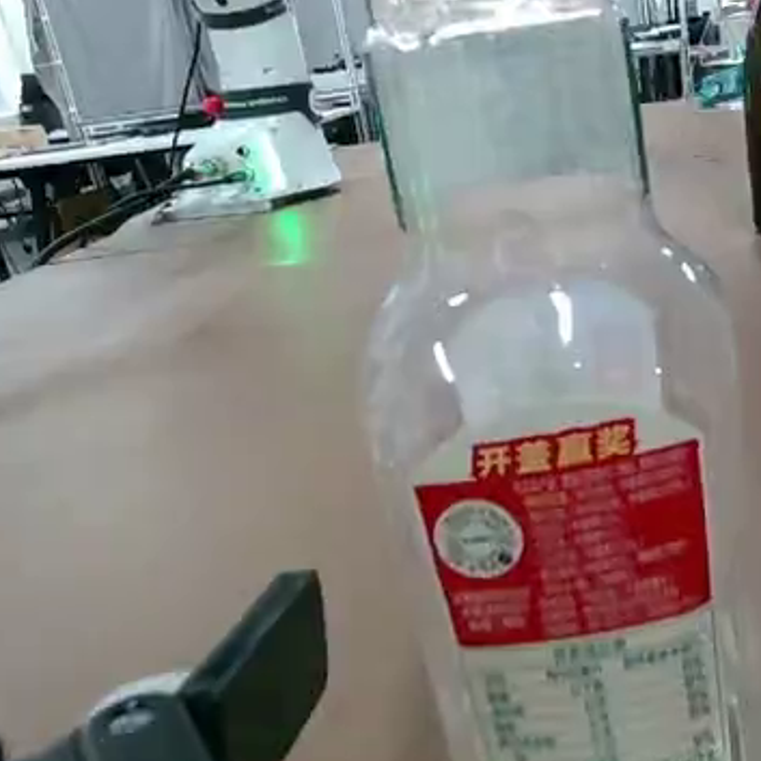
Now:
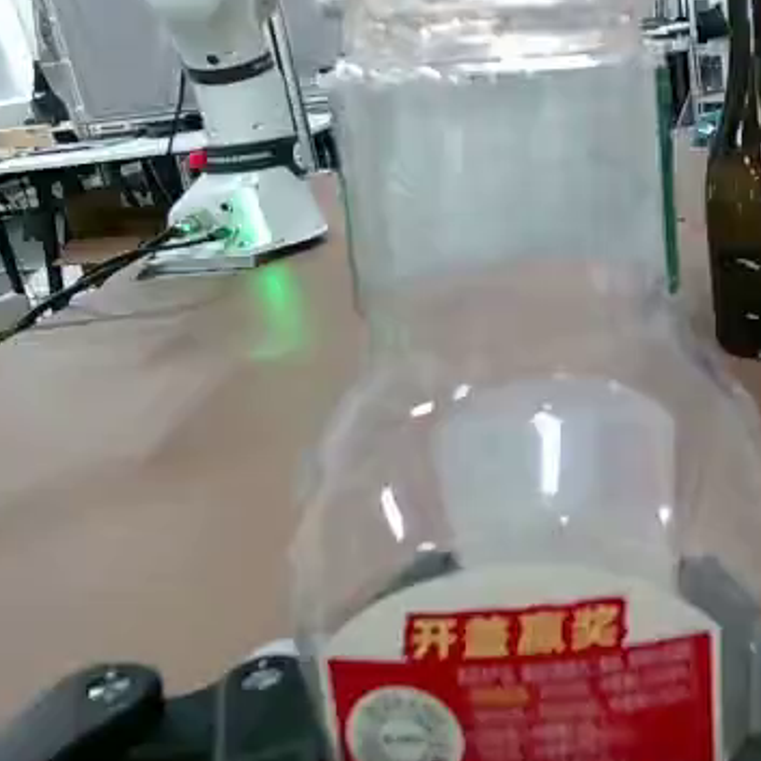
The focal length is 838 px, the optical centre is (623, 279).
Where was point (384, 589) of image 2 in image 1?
moved
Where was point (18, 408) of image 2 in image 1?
[44, 317]
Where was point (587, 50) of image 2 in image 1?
moved
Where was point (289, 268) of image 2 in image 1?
[302, 213]
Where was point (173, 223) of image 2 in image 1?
[189, 166]
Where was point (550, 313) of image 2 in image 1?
moved
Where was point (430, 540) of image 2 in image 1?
moved
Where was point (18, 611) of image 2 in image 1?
[72, 449]
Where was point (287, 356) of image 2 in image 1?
[316, 267]
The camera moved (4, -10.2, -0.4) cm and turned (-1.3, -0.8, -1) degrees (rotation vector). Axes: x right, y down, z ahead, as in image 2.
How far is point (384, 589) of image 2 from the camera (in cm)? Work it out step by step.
Same point in image 1: it moved, so can't triangulate
Depth ≈ 10.0 cm
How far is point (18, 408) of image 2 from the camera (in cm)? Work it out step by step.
Same point in image 1: (44, 317)
Lens distortion: too large to triangulate
Depth ≈ 70.2 cm
